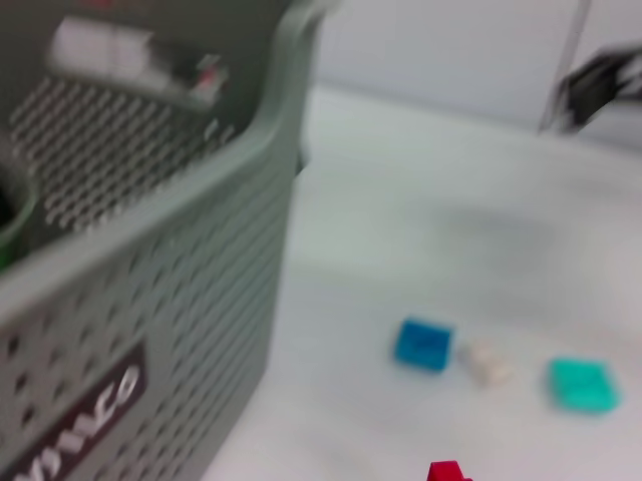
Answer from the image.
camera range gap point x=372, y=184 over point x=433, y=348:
22.1 centimetres.
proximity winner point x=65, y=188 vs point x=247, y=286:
Point x=247, y=286.
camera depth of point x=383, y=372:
35.8 centimetres.
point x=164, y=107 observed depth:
33.5 centimetres.
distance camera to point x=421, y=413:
33.3 centimetres.
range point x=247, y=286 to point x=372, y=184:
34.7 centimetres.
